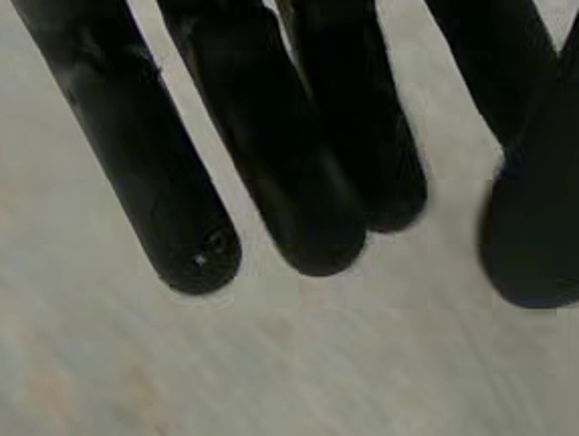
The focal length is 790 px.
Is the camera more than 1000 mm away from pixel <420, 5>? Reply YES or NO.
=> NO
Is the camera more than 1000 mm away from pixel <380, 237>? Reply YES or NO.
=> NO
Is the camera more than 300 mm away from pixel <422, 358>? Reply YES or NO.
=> YES
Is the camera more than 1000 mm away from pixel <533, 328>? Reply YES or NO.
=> NO
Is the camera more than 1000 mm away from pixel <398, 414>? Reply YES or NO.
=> NO
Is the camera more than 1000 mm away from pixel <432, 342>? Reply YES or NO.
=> NO
